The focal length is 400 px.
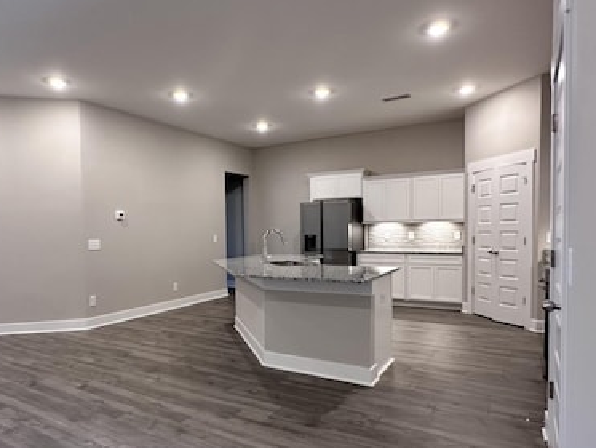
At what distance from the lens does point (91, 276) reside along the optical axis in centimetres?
493

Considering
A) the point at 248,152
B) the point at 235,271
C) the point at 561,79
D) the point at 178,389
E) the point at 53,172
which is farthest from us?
the point at 248,152

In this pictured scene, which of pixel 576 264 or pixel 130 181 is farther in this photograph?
pixel 130 181

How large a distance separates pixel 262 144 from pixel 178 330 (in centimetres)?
442

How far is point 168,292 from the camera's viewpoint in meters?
6.14

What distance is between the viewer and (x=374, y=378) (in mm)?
3207

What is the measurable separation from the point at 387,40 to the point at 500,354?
313 cm

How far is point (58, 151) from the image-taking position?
187 inches

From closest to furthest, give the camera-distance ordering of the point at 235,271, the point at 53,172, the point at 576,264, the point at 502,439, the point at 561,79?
the point at 576,264, the point at 561,79, the point at 502,439, the point at 235,271, the point at 53,172

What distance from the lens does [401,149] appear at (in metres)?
6.95

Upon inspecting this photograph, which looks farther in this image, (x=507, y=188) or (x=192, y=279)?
(x=192, y=279)

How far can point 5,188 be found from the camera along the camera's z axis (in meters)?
4.57

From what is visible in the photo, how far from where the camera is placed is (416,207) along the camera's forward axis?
6.41m

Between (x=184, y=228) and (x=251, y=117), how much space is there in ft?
6.95

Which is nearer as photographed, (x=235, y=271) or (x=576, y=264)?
(x=576, y=264)

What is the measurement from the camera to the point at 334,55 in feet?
13.1

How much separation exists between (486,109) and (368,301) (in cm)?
375

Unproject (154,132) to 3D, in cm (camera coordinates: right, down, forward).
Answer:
(-225, -140, 601)

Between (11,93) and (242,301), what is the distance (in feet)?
12.2

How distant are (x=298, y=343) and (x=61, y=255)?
3.36 m

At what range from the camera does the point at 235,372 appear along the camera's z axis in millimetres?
3382

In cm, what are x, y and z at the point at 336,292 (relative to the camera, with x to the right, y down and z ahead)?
(28, 56, 323)

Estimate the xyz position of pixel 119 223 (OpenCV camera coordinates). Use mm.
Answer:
(-2542, -4, 5359)
